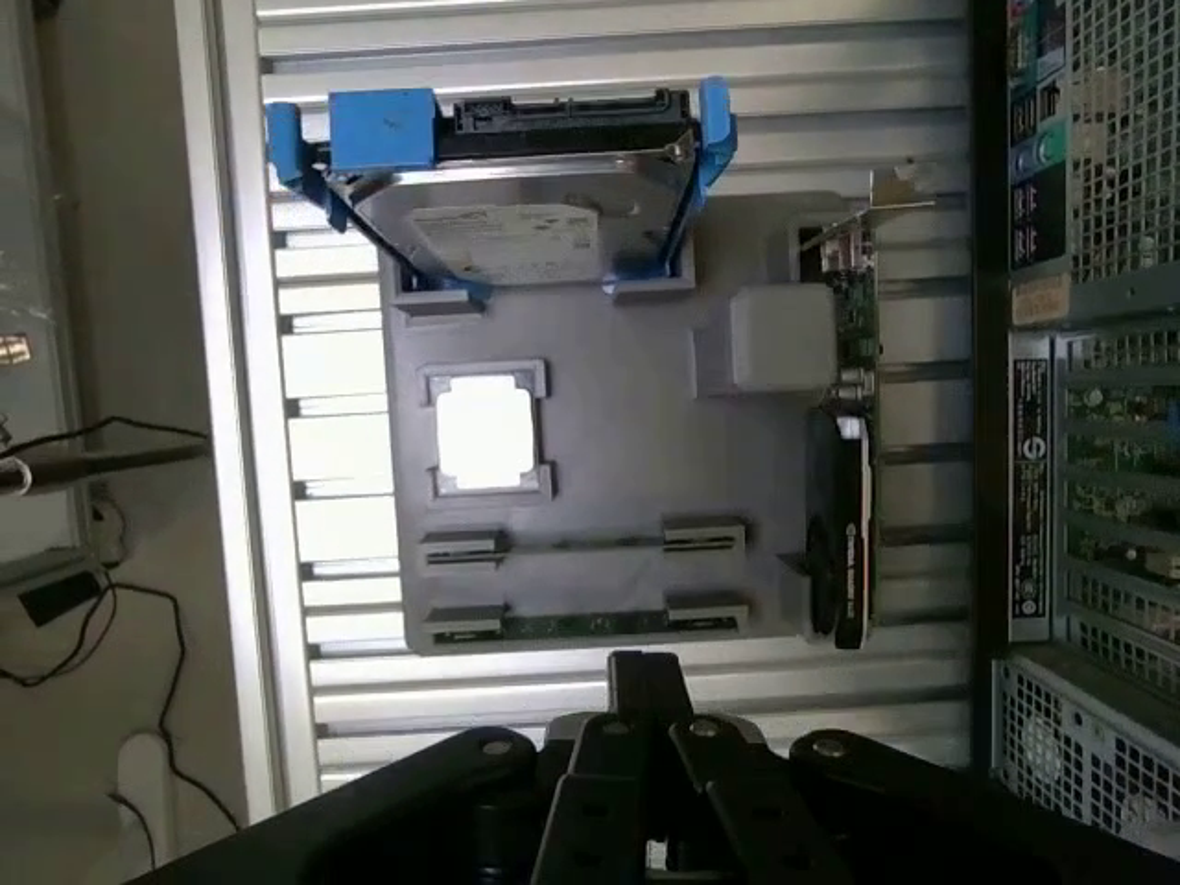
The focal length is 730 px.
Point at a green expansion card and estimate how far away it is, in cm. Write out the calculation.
Location: (856, 321)
Endpoints: (851, 272), (858, 370)
Apparent span = √((858 - 851)² + (370 - 272)²) = 98 px
True span ≈ 3.6 cm
Distance from the camera = focal length × true span / apparent span = 730 × 3.6 / 98 = 26.8 cm
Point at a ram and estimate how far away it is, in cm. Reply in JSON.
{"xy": [581, 624], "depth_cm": 33.9}
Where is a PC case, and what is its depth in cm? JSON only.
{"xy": [1090, 367], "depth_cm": 30.2}
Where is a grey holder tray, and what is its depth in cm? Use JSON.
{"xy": [609, 424], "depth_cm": 33.8}
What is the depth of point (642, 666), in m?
0.141
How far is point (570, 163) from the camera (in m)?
0.189
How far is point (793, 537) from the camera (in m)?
0.339
